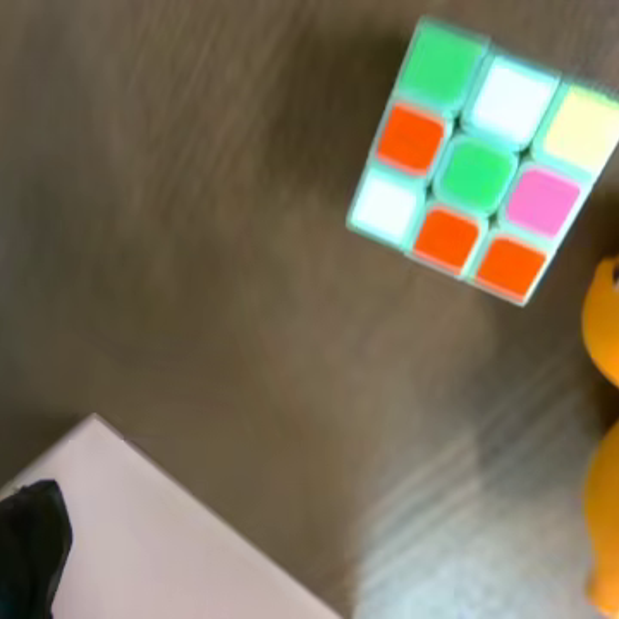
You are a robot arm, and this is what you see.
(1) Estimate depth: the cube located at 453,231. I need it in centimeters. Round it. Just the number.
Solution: 15
